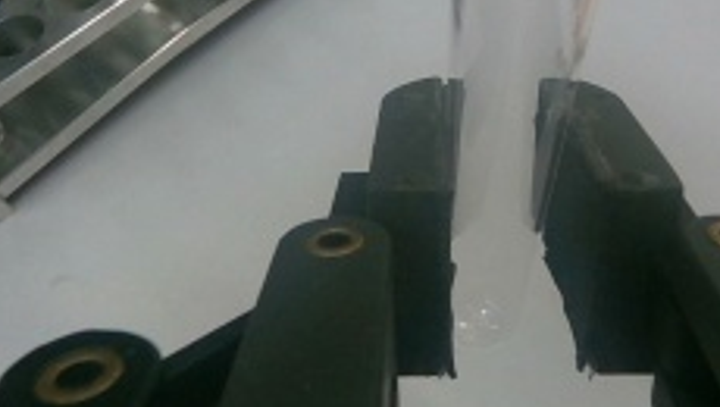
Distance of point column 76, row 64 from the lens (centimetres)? 23.5 cm
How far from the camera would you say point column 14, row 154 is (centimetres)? 23.0 cm
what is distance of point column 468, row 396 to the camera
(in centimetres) 18.3 cm
